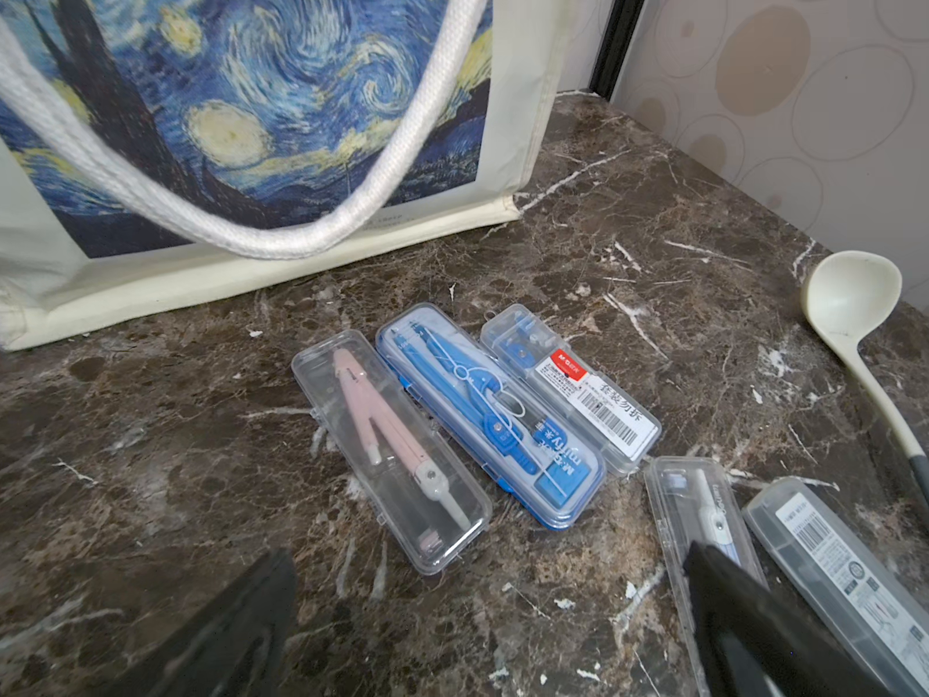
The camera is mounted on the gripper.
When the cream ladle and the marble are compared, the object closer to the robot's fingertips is the marble.
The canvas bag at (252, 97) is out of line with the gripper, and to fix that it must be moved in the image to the right.
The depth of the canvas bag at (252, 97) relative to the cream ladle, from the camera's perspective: closer.
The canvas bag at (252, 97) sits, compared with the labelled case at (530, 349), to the left in the photo.
